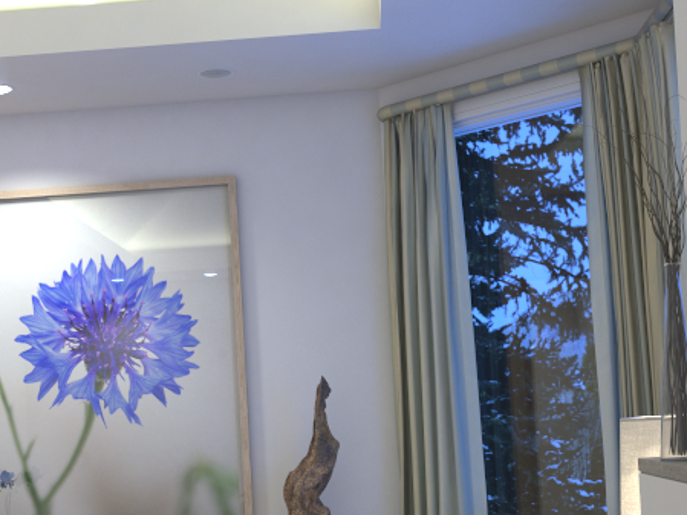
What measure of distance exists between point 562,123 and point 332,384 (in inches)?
51.5

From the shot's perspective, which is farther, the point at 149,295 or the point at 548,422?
the point at 149,295

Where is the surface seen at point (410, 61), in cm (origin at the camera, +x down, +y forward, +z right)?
(-70, 501, 24)

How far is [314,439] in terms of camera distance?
5062 millimetres

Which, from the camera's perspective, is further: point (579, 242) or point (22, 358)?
point (22, 358)

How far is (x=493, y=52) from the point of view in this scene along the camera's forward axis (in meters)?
4.96

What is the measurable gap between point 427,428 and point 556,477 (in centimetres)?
51

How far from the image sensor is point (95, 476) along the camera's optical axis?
5.22 meters

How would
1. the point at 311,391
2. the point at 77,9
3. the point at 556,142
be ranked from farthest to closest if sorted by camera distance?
the point at 311,391
the point at 556,142
the point at 77,9

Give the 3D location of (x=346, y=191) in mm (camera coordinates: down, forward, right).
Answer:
(-253, 5338, 9)

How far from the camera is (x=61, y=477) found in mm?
5221

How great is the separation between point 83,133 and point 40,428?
1.18m

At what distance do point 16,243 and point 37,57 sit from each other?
3.24 ft

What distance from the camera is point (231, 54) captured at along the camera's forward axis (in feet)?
15.5

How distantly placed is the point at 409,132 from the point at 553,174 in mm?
605

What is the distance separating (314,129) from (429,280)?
0.78 meters

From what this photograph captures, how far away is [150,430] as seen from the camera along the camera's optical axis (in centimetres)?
524

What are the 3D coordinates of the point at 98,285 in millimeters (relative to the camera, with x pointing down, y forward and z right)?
(107, 5307, -965)

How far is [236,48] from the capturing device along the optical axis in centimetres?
466

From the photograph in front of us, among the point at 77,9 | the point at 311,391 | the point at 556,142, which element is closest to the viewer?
the point at 77,9

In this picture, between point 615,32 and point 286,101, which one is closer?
point 615,32

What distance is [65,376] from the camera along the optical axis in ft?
17.3

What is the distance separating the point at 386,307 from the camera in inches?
208
